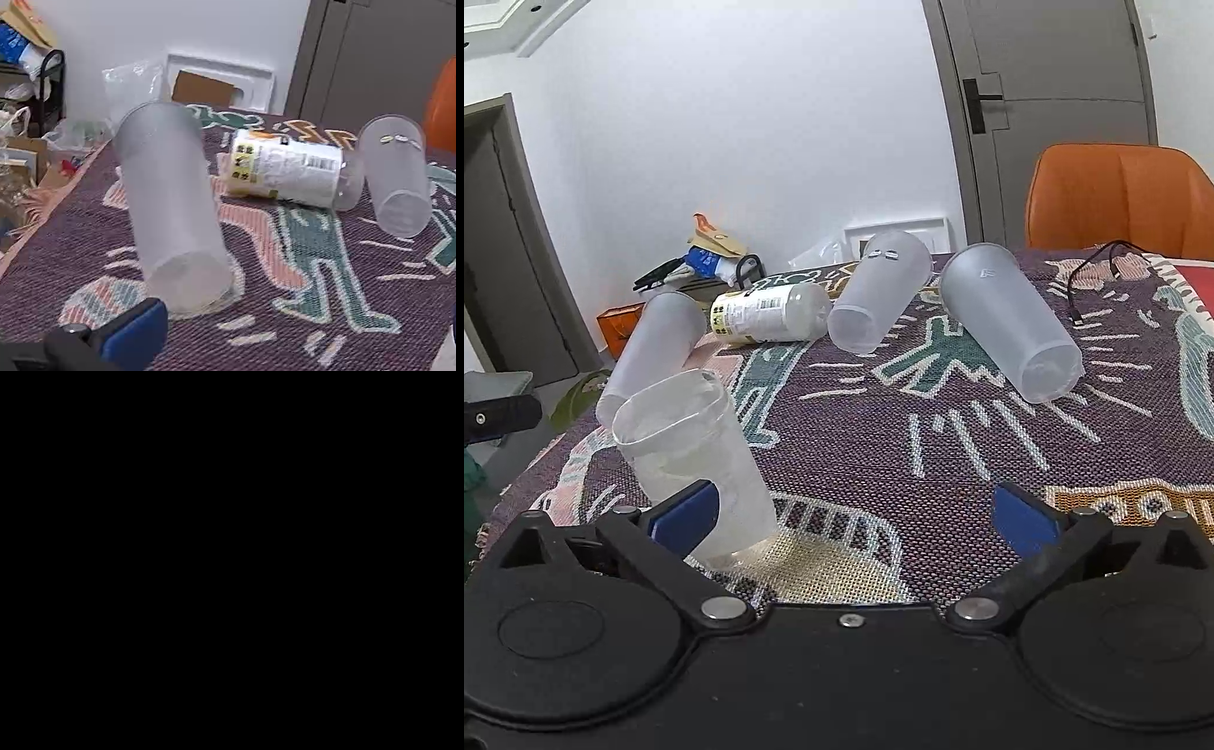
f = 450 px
What's the straight distance from the surface at <346, 40> over to the surface at <226, 360>? I need it in cm. -> Roughly 169.5 centimeters.
Tell me how far into the scene the surface at <144, 209> sits, measured from the camera. I need it in cm. -> The camera is 30.4 centimeters from the surface at <144, 209>.
What's the camera's distance to the surface at <276, 18>? I need it in cm. -> 172.8 centimeters from the camera.
depth of the surface at <97, 195>
I need it in cm. -> It's about 39.8 centimeters away.
Give the depth of the surface at <32, 2> relative to the camera. I need it in cm. -> It's 173.1 centimeters away.
